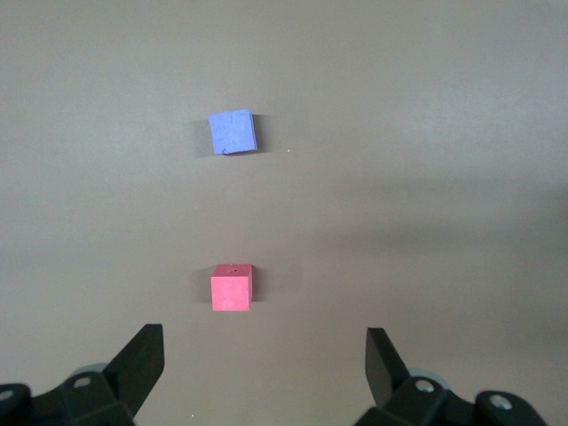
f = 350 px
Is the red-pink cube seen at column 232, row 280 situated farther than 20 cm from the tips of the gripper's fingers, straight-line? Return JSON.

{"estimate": true}

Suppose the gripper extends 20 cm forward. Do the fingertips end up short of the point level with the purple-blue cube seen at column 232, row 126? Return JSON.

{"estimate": true}

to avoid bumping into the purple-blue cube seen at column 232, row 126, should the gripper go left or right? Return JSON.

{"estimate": "right"}

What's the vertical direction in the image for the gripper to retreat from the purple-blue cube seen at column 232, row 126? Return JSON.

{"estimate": "down"}

